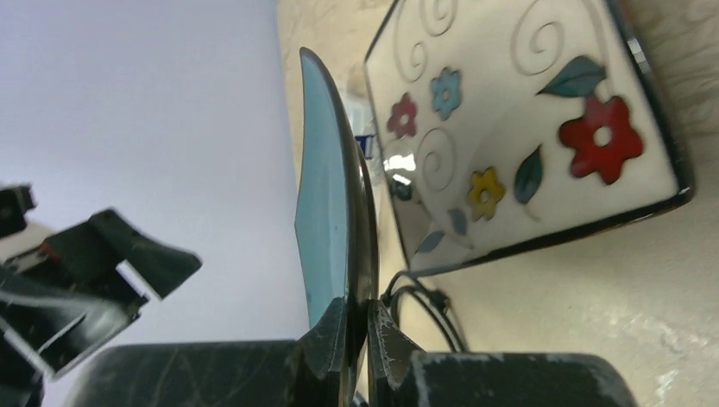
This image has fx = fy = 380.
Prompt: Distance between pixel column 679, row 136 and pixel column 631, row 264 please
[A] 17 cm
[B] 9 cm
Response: [B] 9 cm

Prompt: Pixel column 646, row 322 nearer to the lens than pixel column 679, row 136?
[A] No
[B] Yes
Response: [A] No

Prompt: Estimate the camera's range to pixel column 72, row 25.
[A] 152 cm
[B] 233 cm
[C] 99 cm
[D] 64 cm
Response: [D] 64 cm

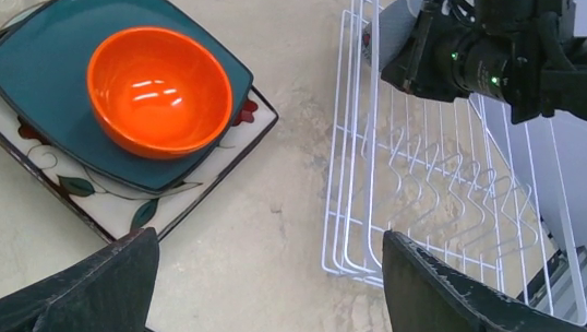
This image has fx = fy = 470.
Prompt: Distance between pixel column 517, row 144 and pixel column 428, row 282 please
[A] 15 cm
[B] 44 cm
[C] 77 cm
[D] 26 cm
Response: [C] 77 cm

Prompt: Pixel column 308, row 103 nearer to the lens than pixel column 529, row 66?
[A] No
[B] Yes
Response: [A] No

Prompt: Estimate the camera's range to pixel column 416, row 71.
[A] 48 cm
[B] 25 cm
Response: [A] 48 cm

